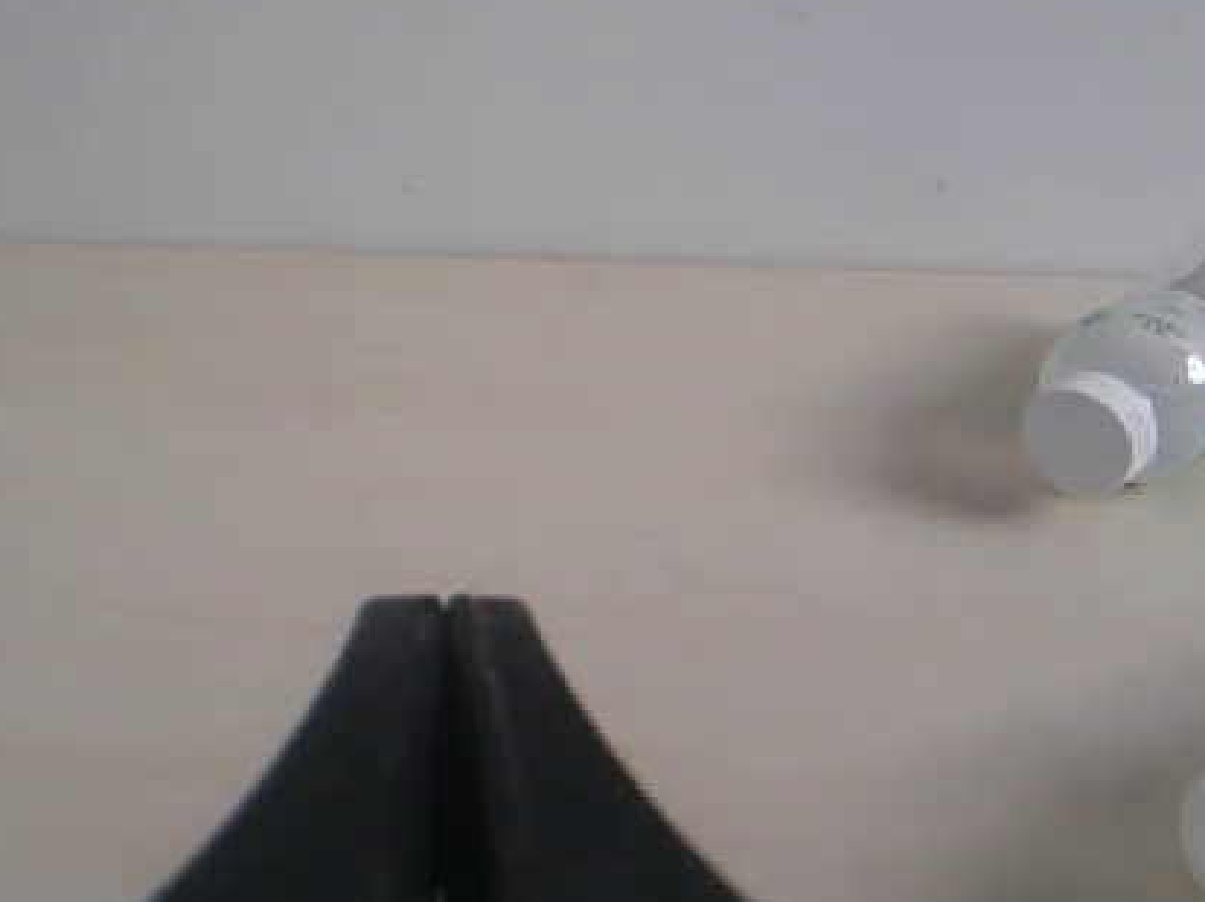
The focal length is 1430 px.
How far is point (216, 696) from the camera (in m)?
0.422
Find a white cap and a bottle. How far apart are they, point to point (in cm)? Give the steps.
White cap: at (1092, 434), depth ≈ 49.0 cm
Bottle: at (1142, 385), depth ≈ 49.7 cm
Difference across the image ≈ 2.6 cm
Depth difference = 49.7 - 49.0 = 0.7 cm
Distance = √(difference across the image² + depth difference²) = √(2.6² + 0.7²) = 2.7 cm
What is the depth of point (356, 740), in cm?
9.1
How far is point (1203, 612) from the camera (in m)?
0.467
